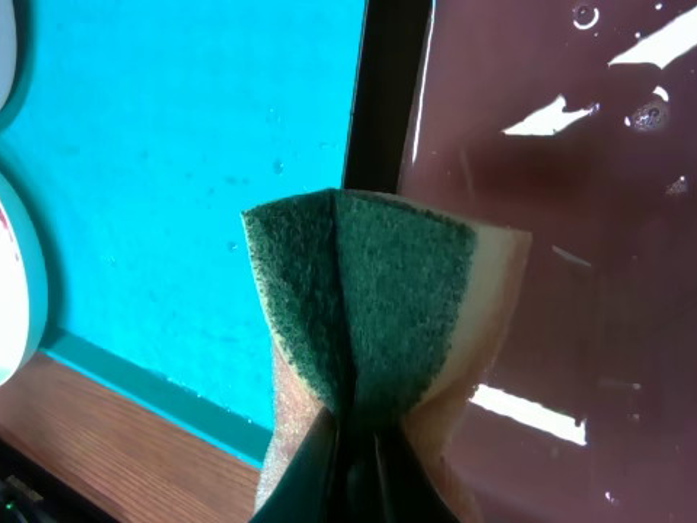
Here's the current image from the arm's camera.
The camera sees point <614, 284> at a depth of 6.7 inches.
The Euclidean distance from point <539, 398> to point <678, 331> measures 2.3 inches.
Between point <517, 177> and point <587, 324>, the distance is 2.4 inches.
Between point <614, 284> and point <174, 469>, the distance is 12.3 inches.
Between point <539, 398> and point <174, 469>, the lens is nearest to point <539, 398>.
Of the two, point <517, 177> and point <90, 99>, the farther is point <90, 99>.
In this image, the depth of point <678, 331> is roughly 6.5 inches.
